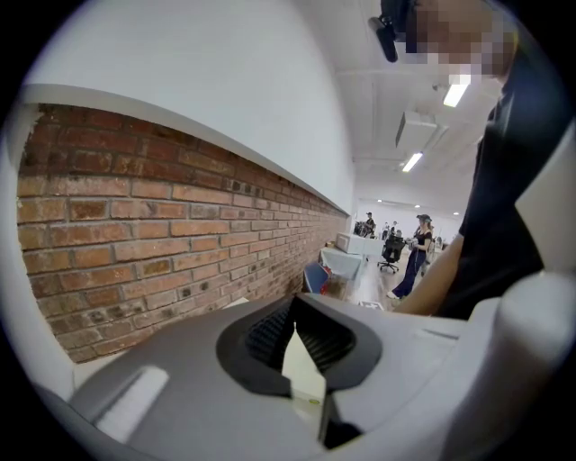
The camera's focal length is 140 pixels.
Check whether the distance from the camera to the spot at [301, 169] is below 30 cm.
no
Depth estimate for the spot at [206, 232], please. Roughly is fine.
Along the camera's viewing axis, the spot at [206, 232] is 46 cm out.
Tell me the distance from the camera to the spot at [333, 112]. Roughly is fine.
The camera is separated from the spot at [333, 112] by 113 cm.
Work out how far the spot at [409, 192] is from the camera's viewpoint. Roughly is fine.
The spot at [409, 192] is at a depth of 343 cm.
